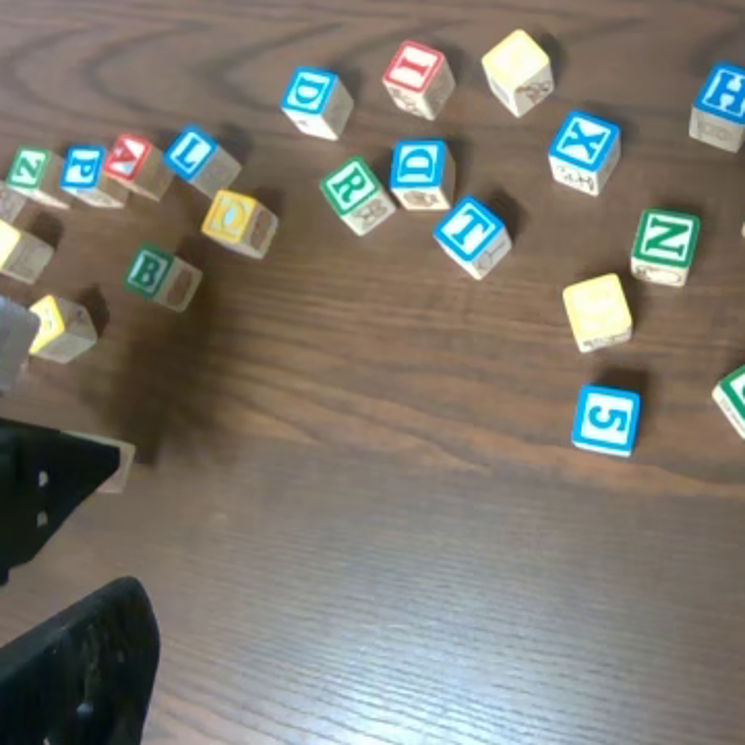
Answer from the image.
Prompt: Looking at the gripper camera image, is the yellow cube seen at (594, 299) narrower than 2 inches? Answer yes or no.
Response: yes

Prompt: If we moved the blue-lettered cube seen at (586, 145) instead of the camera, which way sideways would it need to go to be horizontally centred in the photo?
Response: left

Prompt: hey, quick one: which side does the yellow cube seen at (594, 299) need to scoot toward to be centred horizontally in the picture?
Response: left

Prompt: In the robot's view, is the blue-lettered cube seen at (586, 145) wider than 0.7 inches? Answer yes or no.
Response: yes

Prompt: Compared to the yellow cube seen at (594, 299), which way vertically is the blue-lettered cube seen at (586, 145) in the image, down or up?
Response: up

